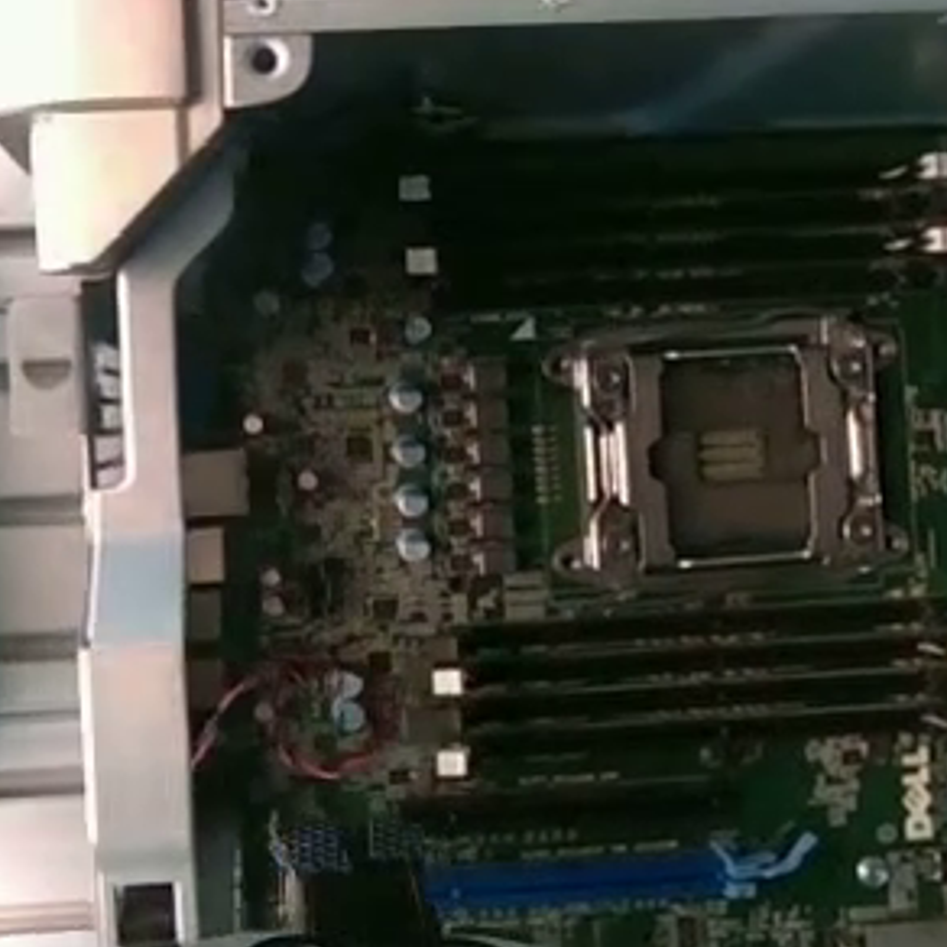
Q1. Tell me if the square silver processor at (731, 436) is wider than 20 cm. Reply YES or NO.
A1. NO.

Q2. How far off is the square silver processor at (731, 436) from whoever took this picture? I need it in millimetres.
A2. I'd estimate 363 mm.

